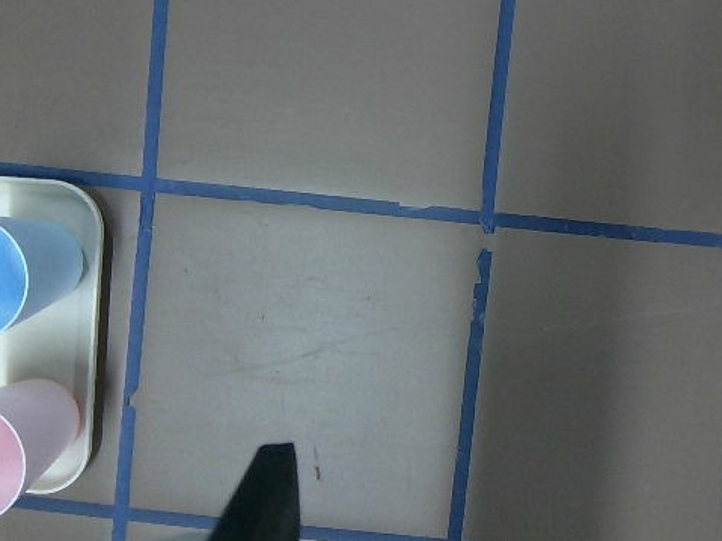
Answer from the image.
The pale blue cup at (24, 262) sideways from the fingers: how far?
Left by 26.6 cm.
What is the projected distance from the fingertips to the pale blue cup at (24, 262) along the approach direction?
24.8 cm.
